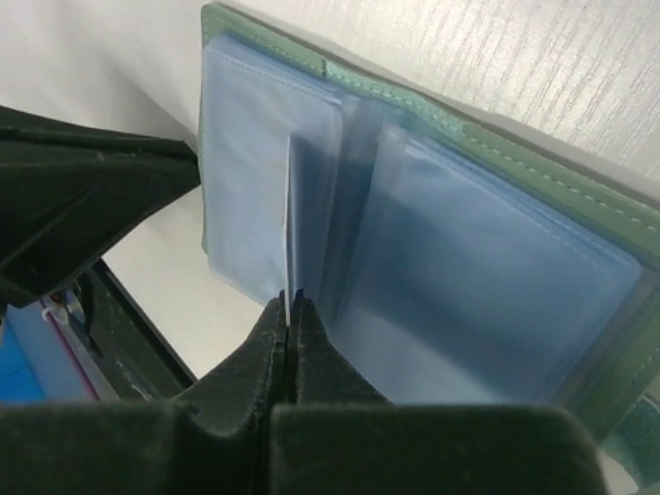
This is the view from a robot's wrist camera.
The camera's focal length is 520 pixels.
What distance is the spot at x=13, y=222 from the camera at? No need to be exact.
Roughly 19 centimetres from the viewpoint.
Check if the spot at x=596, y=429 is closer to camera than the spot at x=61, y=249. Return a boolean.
True
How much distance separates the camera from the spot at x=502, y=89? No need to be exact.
Looks like 11 centimetres.
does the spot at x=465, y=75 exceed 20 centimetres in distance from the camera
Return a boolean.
False
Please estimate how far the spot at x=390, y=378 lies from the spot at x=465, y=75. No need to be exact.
Roughly 9 centimetres.
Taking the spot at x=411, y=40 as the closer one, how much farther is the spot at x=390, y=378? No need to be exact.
The spot at x=390, y=378 sits 4 centimetres further back.
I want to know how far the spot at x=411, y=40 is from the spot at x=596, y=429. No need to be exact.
The distance is about 10 centimetres.
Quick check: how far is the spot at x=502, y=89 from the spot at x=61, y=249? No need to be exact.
Somewhere around 17 centimetres.
